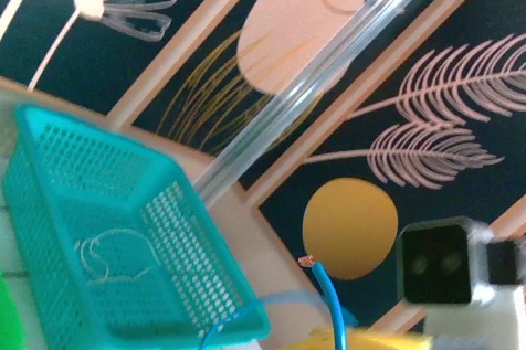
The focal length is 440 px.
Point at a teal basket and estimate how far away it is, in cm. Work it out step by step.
Position in the image: (134, 269)
Edges: (23, 256), (202, 204)
Span in the image = √((202 − 23)² + (256 − 204)²) = 186 px
Physical span ≈ 24.9 cm
Depth = focal length × physical span ÷ span in the image = 440 × 24.9 ÷ 186 = 58.9 cm
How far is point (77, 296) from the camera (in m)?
0.38
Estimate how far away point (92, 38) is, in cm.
53.4
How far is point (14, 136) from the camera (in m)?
0.57
